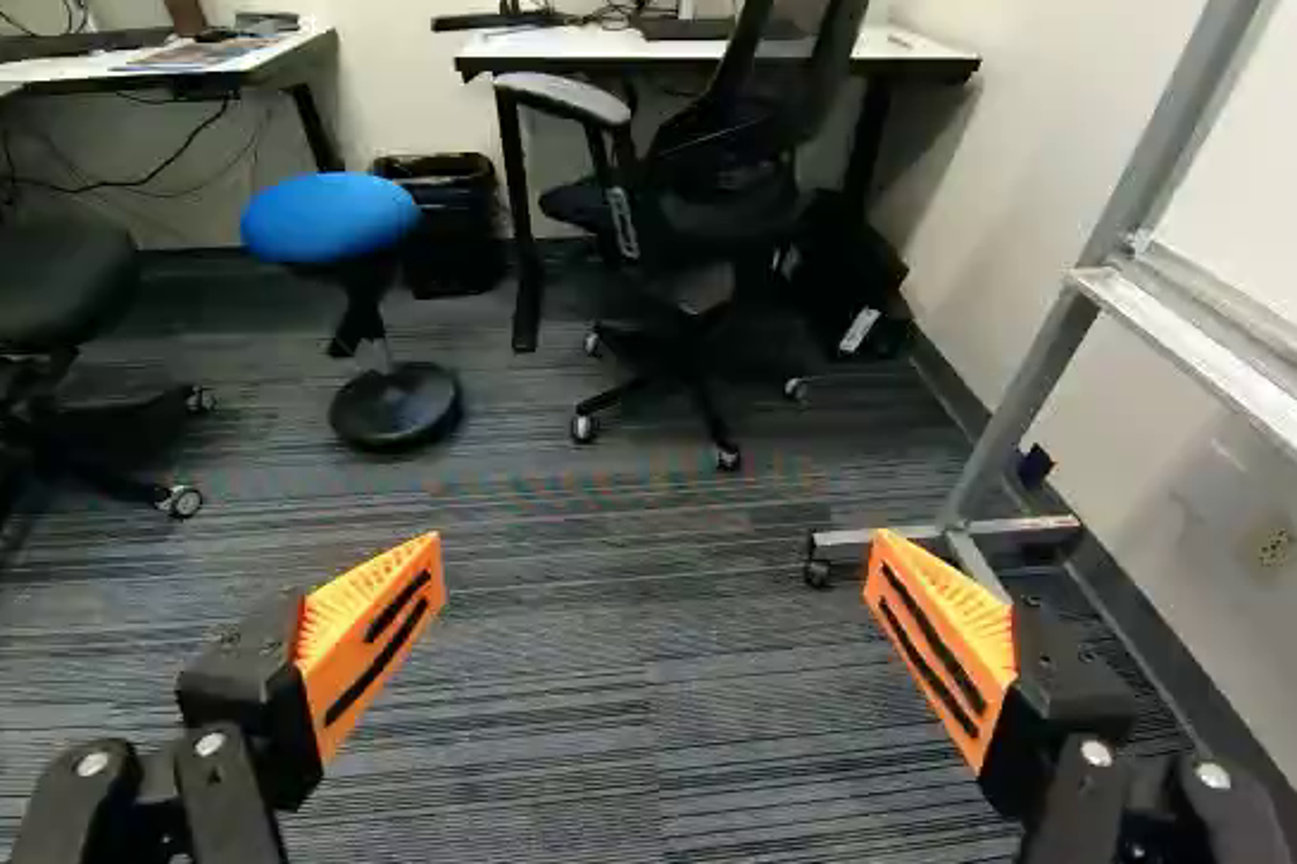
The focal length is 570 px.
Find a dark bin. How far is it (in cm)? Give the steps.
Location: (455, 258)
Endpoints: (432, 156), (445, 296)
Size in the image = √((445 - 432)² + (296 - 156)²) = 141 px
True size ≈ 44.5 cm
Depth = focal length · true size / size in the image = 570 · 44.5 / 141 = 179.9 cm
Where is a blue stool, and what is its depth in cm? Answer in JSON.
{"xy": [331, 227], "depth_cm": 101.4}
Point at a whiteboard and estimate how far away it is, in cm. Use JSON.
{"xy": [1274, 205], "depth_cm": 53.6}
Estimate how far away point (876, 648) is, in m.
1.031
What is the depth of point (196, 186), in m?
1.877
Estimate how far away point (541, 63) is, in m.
1.254
